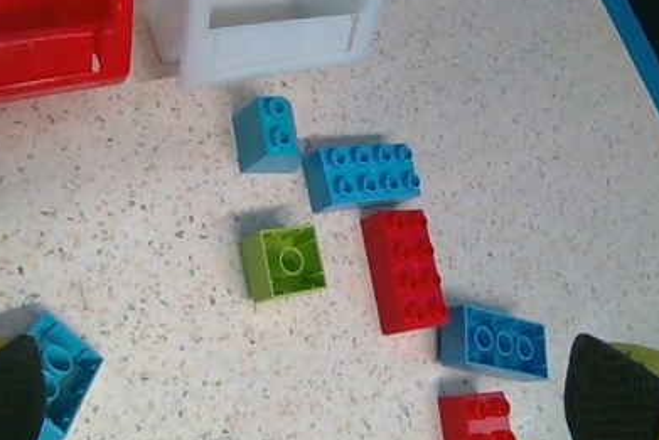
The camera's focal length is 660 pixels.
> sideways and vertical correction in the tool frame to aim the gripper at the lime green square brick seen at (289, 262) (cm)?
left 0.8 and down 12.7
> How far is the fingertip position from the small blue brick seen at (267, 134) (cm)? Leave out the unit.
23.1
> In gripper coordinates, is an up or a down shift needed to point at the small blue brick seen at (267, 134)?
down
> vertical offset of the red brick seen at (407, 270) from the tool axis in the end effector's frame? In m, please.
down 0.150
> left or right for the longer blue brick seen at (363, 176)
right
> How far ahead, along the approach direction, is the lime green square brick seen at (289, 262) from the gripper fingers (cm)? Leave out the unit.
18.8
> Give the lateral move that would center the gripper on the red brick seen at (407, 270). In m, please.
right 0.053
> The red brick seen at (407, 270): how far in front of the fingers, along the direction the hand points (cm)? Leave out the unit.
21.1
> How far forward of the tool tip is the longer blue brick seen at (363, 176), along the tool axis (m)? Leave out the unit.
0.239
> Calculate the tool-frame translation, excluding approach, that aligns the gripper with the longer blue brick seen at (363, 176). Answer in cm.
right 3.0 and down 10.9
